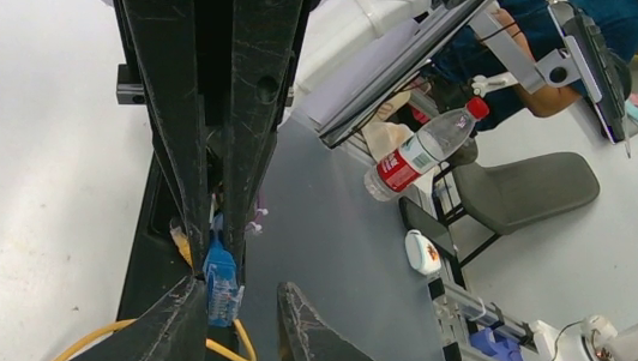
1. depth of the surface at <635, 218> relative to the surface at <280, 83>, how much more
Reply in plain English.
Approximately 208.2 centimetres.
2. Camera distance of the surface at <246, 54>? Reply in plain English.
Maybe 17.5 centimetres.
3. What is the distance between the camera and the surface at <426, 263>? Reply in plain English.
Maybe 86.6 centimetres.
4. At what distance from the camera does the surface at <48, 241> appear? Reply in plain English.
It's 44.4 centimetres away.
5. How far away does the surface at <522, 175> sit from the point where this was shot? Reply in plain English.
About 254.5 centimetres.
6. Looking at this photo, what's the depth of the surface at <363, 264>? Reply in plain English.
Maybe 78.1 centimetres.
